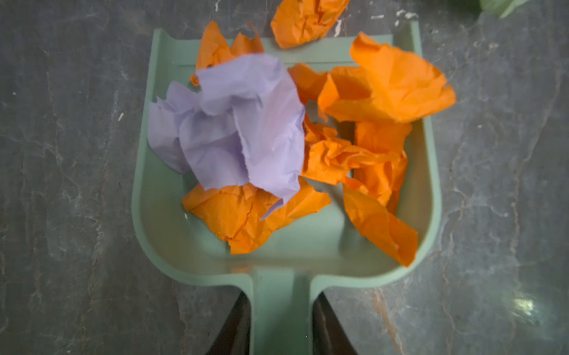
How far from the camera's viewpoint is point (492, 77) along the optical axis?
115 millimetres

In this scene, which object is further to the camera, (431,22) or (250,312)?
(431,22)

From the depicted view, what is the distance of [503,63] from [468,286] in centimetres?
12.2

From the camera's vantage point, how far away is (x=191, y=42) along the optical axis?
12.0 centimetres

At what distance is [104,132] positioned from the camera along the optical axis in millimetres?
123

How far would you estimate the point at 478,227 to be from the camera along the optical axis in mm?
113

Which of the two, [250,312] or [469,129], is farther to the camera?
[469,129]

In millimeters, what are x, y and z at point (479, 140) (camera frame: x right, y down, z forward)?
(113, -21, 114)

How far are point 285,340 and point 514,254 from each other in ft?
0.458

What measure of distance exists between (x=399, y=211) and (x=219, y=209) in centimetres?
9.4

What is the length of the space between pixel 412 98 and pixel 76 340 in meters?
0.219

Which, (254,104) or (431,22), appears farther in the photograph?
(431,22)

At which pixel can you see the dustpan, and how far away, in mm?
(147, 215), 93 mm

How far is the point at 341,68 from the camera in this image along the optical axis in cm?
7.9

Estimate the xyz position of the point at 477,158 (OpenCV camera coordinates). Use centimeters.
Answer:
(11.2, -1.2, 11.4)

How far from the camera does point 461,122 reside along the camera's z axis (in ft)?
0.377

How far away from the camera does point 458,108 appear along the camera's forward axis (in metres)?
0.115

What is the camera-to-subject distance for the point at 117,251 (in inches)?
4.77
